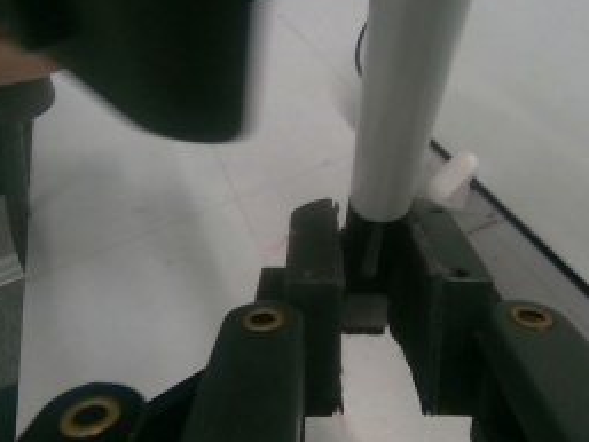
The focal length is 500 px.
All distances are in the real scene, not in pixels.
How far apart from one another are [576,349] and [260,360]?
0.134 ft

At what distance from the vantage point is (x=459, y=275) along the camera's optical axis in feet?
0.251

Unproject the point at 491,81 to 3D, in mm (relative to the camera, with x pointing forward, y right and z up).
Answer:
(192, 78, 56)

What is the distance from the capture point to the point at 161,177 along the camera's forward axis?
0.281m

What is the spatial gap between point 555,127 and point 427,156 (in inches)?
3.36

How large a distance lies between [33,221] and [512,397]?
0.272 metres

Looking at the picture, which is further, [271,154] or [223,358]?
[271,154]

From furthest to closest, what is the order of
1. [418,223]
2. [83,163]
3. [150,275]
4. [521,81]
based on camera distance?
[83,163] → [150,275] → [521,81] → [418,223]

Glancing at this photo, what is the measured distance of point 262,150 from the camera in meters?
0.281

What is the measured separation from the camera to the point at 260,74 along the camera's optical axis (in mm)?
342

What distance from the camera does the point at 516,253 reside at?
0.642 ft

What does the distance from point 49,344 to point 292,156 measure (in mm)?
145

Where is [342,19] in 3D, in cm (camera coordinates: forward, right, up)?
(37.6, 3.7, 15.4)

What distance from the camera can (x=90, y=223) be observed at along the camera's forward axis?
26.4 cm

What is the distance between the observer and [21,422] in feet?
0.622

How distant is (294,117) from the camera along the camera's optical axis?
29.7 cm

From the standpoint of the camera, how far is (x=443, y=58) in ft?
0.209

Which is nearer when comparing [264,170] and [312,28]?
[264,170]

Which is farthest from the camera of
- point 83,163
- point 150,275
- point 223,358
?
point 83,163

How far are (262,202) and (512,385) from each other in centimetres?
19.6

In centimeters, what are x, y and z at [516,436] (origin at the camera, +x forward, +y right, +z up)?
(6.6, 3.0, -2.9)

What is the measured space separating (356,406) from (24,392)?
0.130m

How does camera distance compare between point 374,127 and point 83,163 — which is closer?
point 374,127
